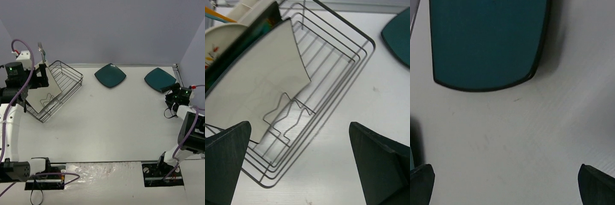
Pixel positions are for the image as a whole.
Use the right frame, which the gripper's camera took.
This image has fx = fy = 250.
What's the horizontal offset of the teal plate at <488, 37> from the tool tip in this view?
0.6 inches left
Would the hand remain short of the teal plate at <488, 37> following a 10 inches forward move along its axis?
no
